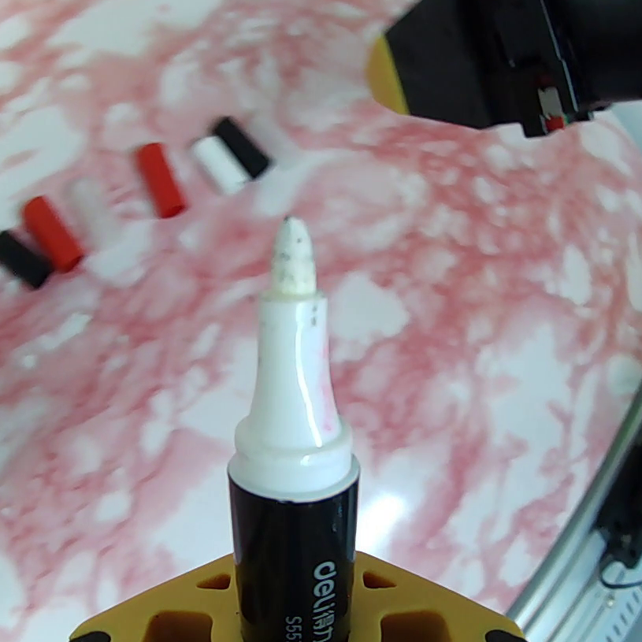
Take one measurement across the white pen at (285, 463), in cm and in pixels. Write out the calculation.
Physical span ≈ 1.4 cm
Opposite edges: (229, 463), (358, 463)
Span in the image = 358 - 229 = 129 px
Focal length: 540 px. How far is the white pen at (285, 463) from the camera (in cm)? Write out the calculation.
Distance from the camera = focal length * physical span / span in the image = 540 * 1.4 / 129 = 5.9 cm
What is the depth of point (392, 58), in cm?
18.9
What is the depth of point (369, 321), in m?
0.286
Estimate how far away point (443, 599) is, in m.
0.068
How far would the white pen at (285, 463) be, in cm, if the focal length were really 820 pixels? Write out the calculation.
Distance from the camera = focal length * physical span / span in the image = 820 * 1.4 / 129 = 8.9 cm
